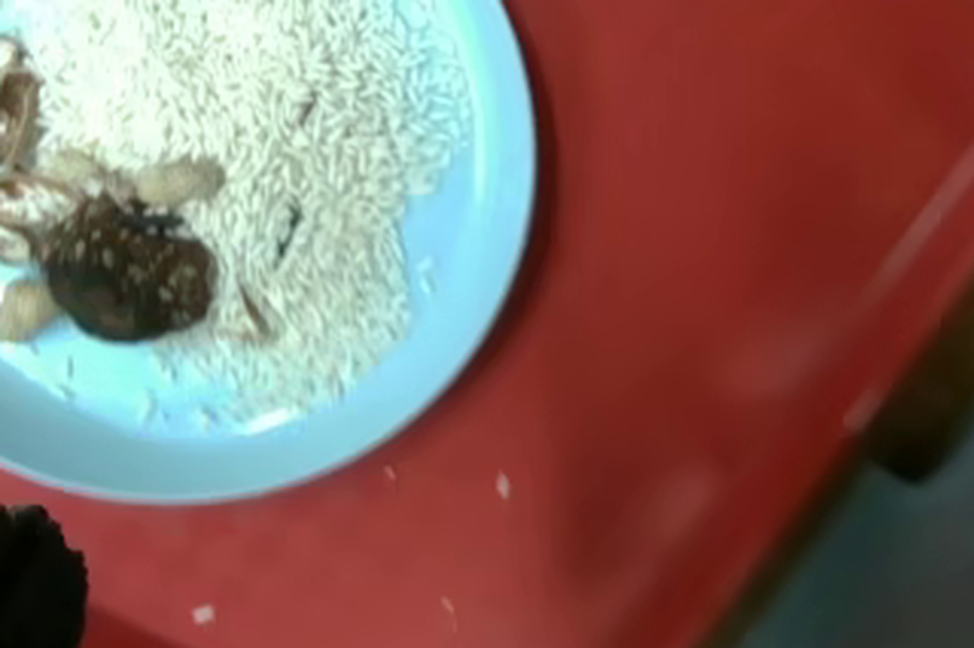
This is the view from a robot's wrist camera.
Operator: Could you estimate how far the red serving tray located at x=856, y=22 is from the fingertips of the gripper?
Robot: 23cm
